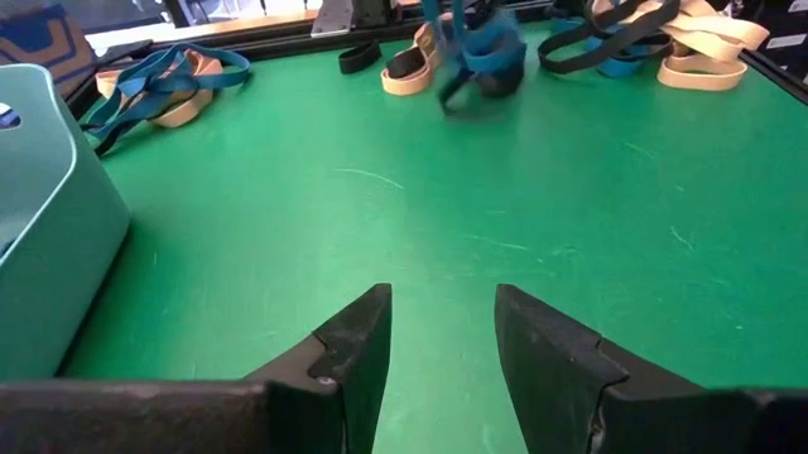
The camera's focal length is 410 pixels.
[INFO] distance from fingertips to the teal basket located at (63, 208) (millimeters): 262
